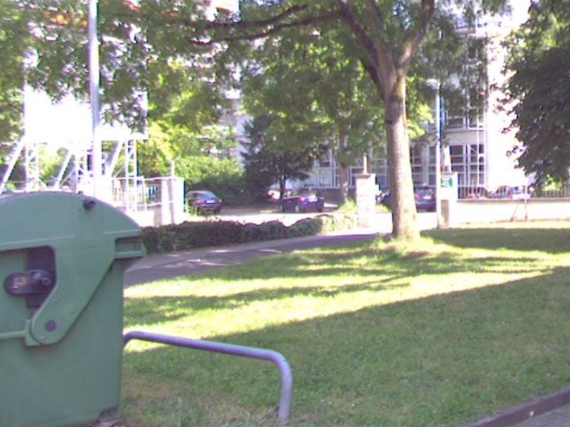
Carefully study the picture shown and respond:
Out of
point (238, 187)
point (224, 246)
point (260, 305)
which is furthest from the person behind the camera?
point (238, 187)

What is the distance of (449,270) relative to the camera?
13.3 metres

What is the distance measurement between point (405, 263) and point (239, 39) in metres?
5.98

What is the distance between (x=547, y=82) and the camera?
19201mm

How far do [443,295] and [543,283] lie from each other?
1446 millimetres

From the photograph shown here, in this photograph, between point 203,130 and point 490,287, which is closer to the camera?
point 490,287

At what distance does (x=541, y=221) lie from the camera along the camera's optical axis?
1140 inches

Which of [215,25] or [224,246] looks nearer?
[215,25]

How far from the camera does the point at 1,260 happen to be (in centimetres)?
467

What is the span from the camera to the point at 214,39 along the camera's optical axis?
17349mm

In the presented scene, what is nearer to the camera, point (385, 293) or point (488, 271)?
point (385, 293)

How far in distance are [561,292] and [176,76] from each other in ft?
35.5

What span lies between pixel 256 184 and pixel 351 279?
4703 cm

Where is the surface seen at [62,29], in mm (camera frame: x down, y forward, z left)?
(-3098, 16262, 3692)

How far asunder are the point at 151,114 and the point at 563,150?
9967 millimetres

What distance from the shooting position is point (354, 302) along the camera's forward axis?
393 inches

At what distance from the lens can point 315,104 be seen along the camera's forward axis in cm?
2476

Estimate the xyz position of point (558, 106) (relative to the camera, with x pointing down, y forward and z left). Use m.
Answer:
(-2.34, 19.13, -6.13)

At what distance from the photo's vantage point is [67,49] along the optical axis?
1561 cm

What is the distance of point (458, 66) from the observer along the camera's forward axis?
2347 cm

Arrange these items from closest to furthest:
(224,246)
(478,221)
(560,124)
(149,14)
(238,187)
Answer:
(149,14), (560,124), (224,246), (478,221), (238,187)

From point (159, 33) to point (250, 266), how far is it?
4304mm

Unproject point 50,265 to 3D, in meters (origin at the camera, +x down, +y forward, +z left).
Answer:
(0.25, 4.80, 1.13)
